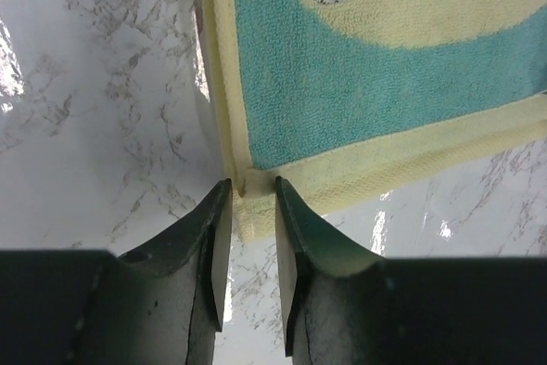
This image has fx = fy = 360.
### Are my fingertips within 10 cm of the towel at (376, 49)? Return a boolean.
True

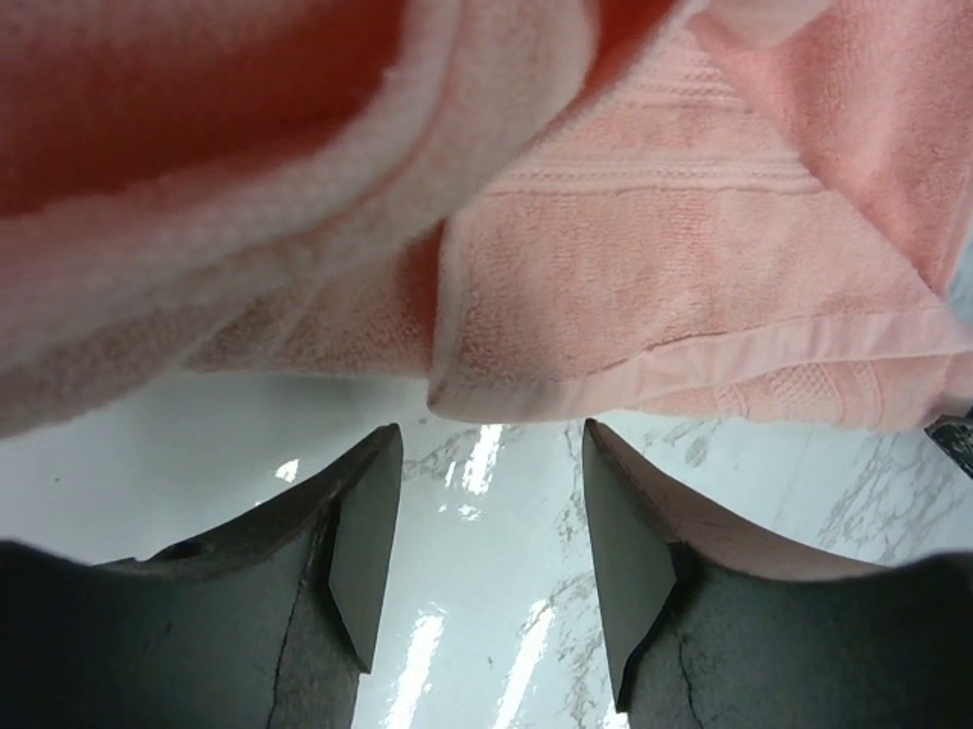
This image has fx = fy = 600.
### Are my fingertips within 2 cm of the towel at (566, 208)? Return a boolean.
False

